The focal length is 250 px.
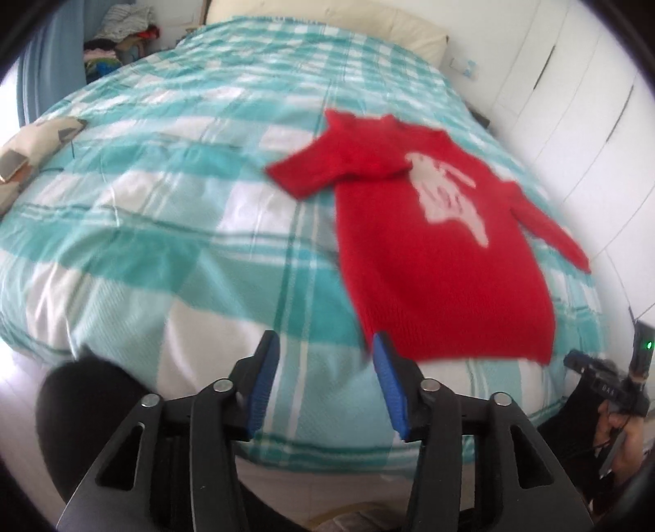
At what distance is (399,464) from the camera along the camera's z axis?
14.6 cm

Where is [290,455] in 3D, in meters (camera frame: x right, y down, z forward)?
(-0.022, 0.121, 0.135)

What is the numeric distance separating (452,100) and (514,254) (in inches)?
45.34

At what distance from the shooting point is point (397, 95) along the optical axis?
2.274 ft

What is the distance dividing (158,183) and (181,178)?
0.029 metres

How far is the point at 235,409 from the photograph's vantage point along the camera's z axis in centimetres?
6.8

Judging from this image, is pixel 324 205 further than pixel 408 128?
No

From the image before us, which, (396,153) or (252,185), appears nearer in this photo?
(252,185)

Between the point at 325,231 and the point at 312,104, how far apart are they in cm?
33.8

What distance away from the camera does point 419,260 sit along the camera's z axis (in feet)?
0.812

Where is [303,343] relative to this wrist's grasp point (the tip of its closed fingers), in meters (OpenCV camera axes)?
(-0.014, 0.016, 0.046)

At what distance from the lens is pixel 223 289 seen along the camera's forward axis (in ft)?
0.595

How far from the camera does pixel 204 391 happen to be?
0.071 m

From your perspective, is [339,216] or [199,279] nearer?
[199,279]

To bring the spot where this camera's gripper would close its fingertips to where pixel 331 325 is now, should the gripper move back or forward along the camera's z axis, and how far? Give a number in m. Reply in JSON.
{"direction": "forward", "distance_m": 0.060}

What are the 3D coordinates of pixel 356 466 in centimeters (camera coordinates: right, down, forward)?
(2.3, 13.8, 14.1)

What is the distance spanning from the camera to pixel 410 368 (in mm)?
88

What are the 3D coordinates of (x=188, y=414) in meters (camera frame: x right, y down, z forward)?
(-0.045, 0.047, 0.065)

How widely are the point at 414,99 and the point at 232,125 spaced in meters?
0.711

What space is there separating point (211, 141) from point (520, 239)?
0.525 m

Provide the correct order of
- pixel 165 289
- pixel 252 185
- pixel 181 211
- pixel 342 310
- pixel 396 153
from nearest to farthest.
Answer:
pixel 165 289 < pixel 342 310 < pixel 181 211 < pixel 252 185 < pixel 396 153

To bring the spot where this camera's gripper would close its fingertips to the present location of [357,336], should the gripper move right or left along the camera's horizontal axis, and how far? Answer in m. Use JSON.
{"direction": "right", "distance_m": 0.026}

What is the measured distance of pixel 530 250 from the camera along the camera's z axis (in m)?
0.332

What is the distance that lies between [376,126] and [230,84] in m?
0.360

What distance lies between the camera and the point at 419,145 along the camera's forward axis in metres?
0.430

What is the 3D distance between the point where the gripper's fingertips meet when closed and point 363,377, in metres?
0.064

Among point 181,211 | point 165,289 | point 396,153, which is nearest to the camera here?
point 165,289
